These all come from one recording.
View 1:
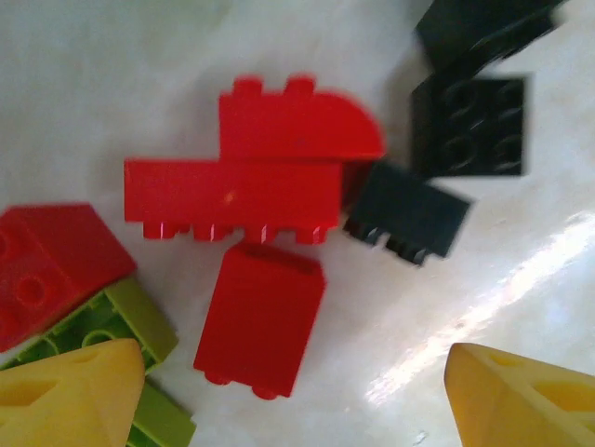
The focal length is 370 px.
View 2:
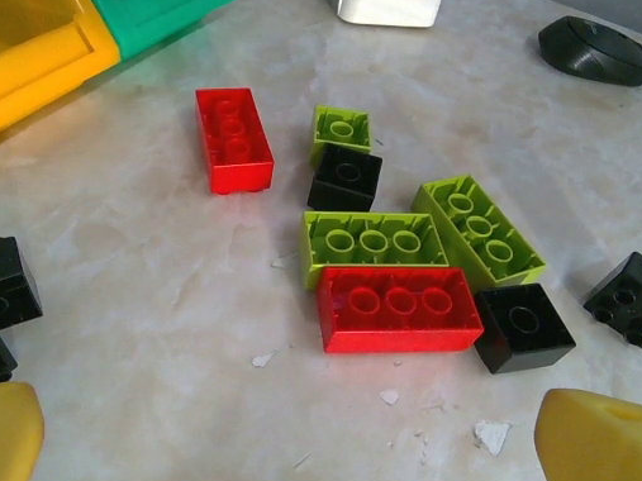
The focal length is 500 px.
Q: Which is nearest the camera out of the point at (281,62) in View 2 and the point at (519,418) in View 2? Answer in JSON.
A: {"estimate": "point at (519,418) in View 2"}
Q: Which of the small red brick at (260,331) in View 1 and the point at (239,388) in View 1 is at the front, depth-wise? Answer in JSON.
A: {"estimate": "small red brick at (260,331) in View 1"}
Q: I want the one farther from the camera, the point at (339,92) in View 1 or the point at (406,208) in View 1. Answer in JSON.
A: {"estimate": "point at (339,92) in View 1"}
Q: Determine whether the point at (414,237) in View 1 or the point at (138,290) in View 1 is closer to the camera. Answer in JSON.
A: {"estimate": "point at (414,237) in View 1"}
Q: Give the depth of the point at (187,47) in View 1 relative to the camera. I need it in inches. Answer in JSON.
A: {"estimate_in": 5.3}
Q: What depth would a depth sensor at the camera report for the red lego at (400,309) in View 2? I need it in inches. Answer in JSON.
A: {"estimate_in": 8.6}
